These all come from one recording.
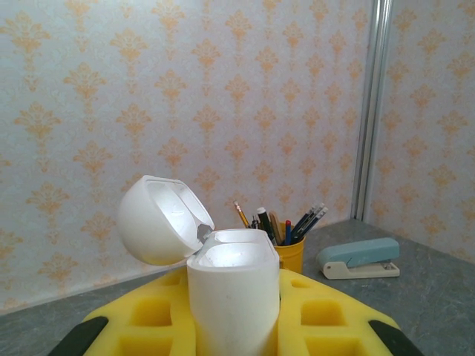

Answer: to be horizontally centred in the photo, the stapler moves left.
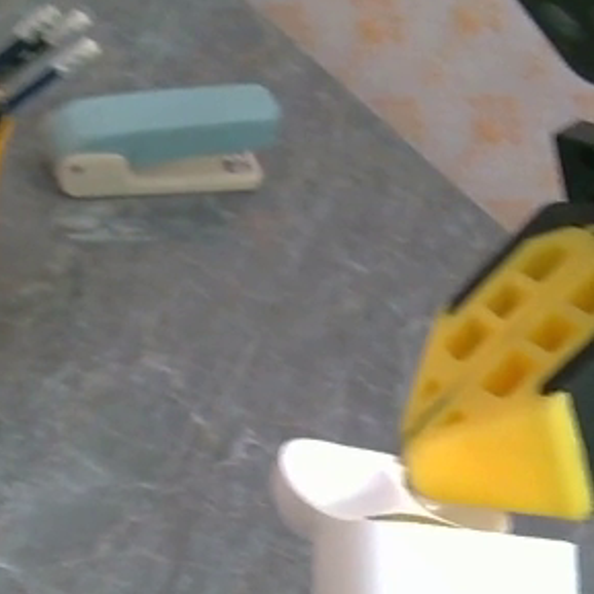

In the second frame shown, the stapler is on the left.
